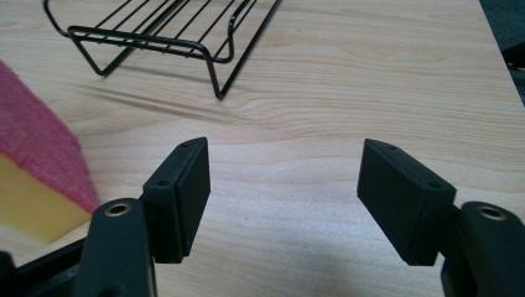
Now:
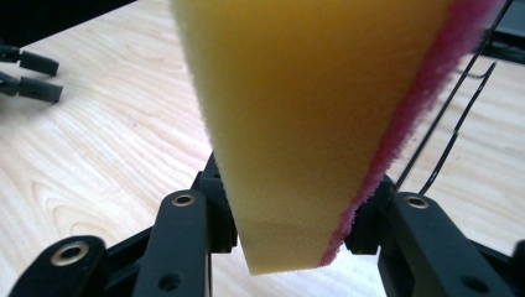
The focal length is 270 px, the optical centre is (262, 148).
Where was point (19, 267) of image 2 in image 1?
out of view
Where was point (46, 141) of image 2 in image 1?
out of view
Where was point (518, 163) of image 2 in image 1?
[351, 20]
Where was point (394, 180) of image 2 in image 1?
[235, 64]
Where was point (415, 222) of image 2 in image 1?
on the gripper
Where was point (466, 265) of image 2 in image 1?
on the gripper
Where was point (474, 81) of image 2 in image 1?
out of view
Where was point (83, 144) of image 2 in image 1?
out of view
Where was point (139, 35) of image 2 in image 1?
out of view
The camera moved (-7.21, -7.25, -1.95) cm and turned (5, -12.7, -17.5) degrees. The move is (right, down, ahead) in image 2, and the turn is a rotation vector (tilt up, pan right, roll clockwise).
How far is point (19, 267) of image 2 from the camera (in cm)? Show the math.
In image 1: out of view, so can't triangulate
Depth by eye ≈ 20.4 cm
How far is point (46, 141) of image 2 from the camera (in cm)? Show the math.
In image 1: out of view, so can't triangulate
Depth by eye ≈ 29.9 cm
